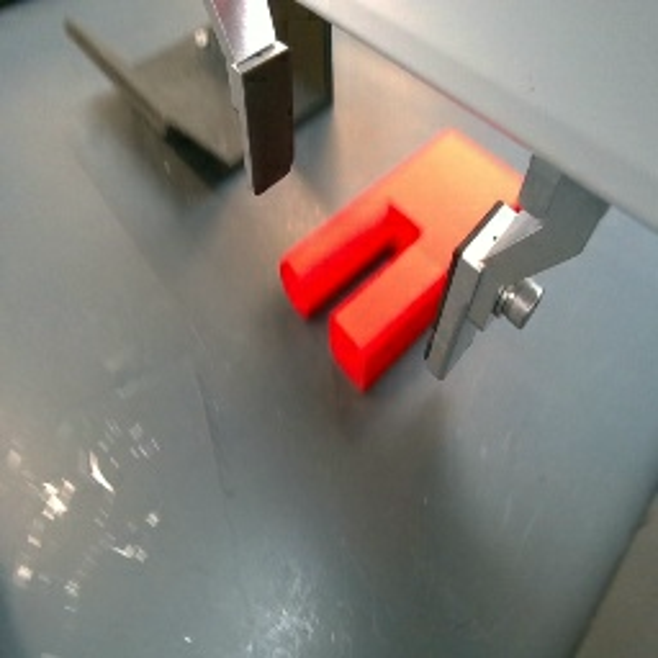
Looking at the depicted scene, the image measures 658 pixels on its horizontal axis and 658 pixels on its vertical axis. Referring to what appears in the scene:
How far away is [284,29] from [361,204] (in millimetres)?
124

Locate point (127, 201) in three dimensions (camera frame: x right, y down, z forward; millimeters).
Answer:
(-103, -52, 213)

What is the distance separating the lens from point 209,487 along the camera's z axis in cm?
13.8

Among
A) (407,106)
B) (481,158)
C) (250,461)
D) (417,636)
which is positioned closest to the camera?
(417,636)

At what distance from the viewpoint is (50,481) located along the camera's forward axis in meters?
0.141

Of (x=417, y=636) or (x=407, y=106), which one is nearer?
(x=417, y=636)

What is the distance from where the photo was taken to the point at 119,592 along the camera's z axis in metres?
0.123

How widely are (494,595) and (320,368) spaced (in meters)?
0.081

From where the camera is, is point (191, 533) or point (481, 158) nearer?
point (191, 533)

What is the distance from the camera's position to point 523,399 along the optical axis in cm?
14.8

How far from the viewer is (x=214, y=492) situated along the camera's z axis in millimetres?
137

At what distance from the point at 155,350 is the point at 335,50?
20.9cm

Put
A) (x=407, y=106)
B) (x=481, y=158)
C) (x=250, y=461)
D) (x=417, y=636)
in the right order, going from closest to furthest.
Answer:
1. (x=417, y=636)
2. (x=250, y=461)
3. (x=481, y=158)
4. (x=407, y=106)

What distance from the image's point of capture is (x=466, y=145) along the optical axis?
19.0 centimetres

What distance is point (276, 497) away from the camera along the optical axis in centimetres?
13.5

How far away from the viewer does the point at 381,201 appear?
17.4 centimetres

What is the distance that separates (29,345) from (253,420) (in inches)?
4.08

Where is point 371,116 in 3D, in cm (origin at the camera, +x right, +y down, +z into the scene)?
(3.0, -9.7, 24.1)

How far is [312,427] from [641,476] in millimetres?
111

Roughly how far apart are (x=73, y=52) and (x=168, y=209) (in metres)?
0.176

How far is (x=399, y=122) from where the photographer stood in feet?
0.777

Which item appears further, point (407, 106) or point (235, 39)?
point (407, 106)

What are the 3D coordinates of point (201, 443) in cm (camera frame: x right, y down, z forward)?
(-4.3, 3.0, 14.6)
